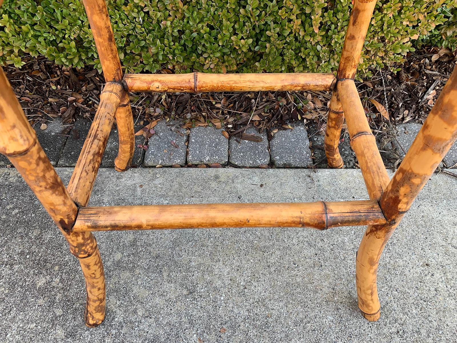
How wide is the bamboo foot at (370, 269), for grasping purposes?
approx. 3.3 cm
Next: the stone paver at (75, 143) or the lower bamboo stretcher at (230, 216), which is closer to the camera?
the lower bamboo stretcher
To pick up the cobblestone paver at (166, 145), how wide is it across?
approx. 11.3 cm
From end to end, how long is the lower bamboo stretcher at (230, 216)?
approx. 41.9 cm
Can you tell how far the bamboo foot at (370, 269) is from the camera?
approx. 64.8 cm
